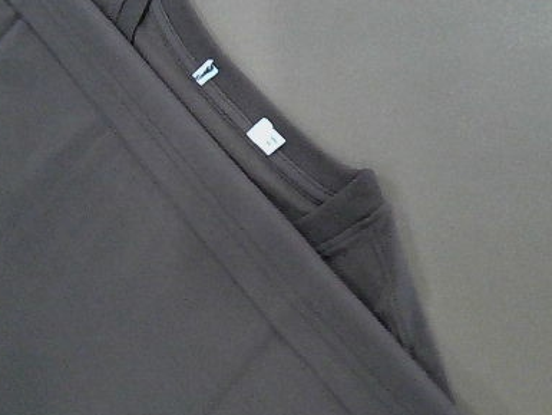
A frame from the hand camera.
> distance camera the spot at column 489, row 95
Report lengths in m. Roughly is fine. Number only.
0.32
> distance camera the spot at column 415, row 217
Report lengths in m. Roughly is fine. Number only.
0.32
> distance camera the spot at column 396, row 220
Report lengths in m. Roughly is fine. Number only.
0.32
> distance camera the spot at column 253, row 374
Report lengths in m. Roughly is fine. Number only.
0.34
